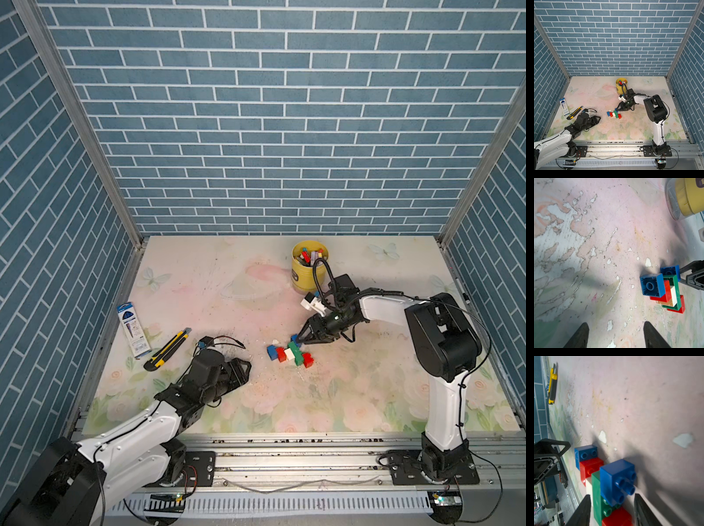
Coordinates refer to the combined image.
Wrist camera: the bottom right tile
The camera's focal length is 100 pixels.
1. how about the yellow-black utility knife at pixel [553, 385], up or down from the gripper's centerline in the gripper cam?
Up.
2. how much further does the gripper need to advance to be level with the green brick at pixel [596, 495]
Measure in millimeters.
~15 mm.
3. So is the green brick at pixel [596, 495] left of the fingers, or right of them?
Left.
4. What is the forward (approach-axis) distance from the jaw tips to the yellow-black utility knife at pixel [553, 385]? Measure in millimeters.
~281 mm.
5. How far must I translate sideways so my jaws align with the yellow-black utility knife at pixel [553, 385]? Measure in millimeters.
Left: 179 mm.
